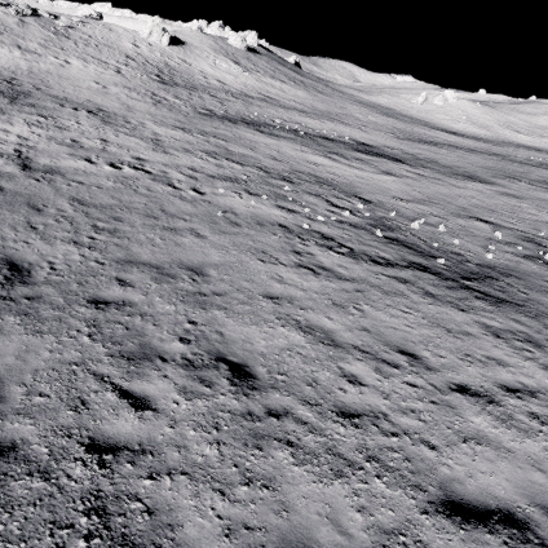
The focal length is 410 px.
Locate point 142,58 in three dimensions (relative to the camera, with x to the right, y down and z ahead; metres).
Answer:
(-15.57, -25.16, 51.47)

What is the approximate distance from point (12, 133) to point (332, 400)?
781 inches

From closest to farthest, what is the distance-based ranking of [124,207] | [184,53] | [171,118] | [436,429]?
[436,429]
[124,207]
[171,118]
[184,53]

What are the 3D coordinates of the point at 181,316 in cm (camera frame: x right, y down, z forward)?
(-206, 97, 914)

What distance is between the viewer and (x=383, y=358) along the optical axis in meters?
9.07

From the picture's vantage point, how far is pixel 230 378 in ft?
24.8

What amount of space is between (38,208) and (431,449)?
12714mm

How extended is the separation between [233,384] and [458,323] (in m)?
6.90

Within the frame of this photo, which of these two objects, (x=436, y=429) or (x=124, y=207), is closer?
(x=436, y=429)

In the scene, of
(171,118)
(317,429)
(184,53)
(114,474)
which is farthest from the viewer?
(184,53)

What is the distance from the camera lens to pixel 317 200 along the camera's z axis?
64.0ft

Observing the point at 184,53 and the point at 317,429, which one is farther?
the point at 184,53

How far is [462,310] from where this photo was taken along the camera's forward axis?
11957mm

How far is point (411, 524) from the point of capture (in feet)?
18.1

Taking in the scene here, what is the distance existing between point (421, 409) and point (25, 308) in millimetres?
8161

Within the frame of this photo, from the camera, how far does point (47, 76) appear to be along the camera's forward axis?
1370 inches

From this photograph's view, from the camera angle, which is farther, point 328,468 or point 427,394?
point 427,394

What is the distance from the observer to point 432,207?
22.7m

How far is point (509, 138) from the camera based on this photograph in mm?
83228

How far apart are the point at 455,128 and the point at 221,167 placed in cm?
7578

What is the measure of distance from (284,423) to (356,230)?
11.2 meters

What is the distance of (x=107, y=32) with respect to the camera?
54685 mm

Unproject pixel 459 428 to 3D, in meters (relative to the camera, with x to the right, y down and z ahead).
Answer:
(3.45, 2.89, 7.49)
